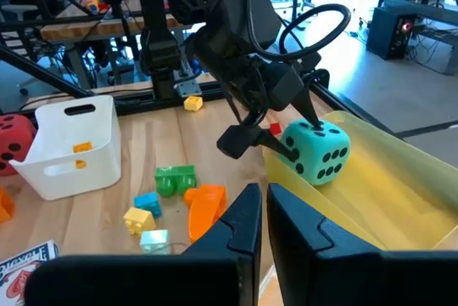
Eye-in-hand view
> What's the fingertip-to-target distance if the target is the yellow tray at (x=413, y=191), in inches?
16.0
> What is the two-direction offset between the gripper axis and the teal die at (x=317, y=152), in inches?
3.7 right and 3.2 down
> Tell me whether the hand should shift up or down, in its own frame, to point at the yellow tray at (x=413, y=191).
down
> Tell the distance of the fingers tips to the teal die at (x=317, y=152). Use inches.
11.4
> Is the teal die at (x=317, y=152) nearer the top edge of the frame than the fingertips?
yes
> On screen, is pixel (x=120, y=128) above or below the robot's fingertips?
above
